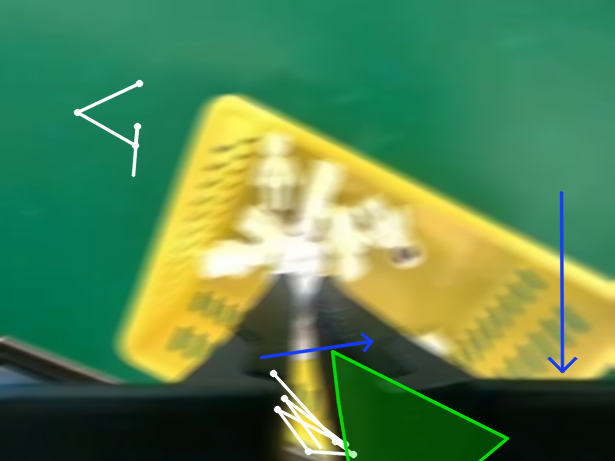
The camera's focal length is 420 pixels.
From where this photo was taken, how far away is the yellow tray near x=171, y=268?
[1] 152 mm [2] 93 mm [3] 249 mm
1

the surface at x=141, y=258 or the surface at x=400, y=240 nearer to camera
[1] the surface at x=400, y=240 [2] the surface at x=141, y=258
1

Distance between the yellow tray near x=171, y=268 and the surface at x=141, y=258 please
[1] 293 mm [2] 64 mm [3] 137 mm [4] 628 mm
2

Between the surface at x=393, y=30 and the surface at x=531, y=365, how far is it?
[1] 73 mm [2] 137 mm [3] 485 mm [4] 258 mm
2

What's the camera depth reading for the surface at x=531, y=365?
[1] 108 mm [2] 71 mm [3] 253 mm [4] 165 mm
4

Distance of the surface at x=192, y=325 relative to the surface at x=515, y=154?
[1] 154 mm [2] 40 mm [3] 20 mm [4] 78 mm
1

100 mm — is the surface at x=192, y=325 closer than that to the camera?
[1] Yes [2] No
2

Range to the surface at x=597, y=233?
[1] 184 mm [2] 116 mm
1

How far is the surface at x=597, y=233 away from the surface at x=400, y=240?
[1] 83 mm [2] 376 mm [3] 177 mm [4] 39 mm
1

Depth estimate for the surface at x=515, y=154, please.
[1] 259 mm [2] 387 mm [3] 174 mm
3

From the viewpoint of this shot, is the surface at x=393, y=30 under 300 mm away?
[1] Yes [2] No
1

